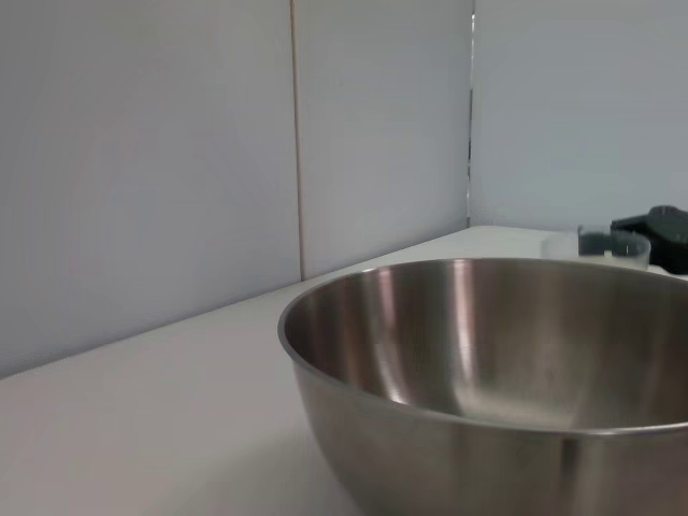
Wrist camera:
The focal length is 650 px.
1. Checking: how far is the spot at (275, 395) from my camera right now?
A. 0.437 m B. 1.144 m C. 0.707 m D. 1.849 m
A
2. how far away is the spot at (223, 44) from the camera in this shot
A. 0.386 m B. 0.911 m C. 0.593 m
C
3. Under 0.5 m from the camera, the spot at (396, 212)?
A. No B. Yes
A
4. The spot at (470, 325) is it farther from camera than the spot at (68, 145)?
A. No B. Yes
A
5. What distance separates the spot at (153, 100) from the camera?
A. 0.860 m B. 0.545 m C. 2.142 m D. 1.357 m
B
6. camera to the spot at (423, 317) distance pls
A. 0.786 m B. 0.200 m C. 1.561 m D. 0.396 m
D
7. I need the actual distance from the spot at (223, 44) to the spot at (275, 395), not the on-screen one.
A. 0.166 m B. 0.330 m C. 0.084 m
B
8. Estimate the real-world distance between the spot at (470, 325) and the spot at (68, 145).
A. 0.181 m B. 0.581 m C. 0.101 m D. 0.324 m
D
